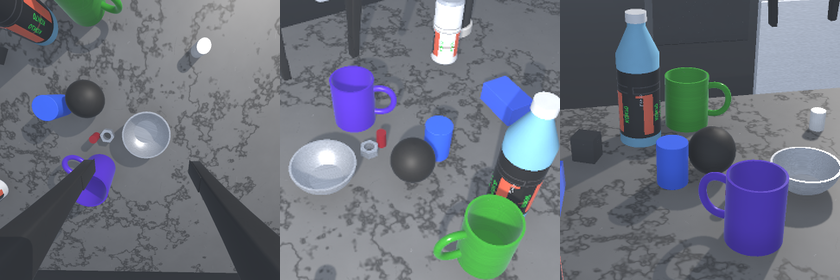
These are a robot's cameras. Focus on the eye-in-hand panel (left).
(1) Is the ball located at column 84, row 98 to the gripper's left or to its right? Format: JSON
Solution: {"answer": "left"}
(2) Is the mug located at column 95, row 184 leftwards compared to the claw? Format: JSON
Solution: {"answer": true}
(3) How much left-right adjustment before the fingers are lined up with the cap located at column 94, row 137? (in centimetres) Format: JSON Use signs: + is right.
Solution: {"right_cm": -9.7}
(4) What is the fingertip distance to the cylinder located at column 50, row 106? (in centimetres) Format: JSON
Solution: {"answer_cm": 21.7}
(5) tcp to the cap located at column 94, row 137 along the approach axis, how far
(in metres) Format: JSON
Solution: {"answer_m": 0.185}
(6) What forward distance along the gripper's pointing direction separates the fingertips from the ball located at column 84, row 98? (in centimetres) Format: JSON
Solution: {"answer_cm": 14.8}
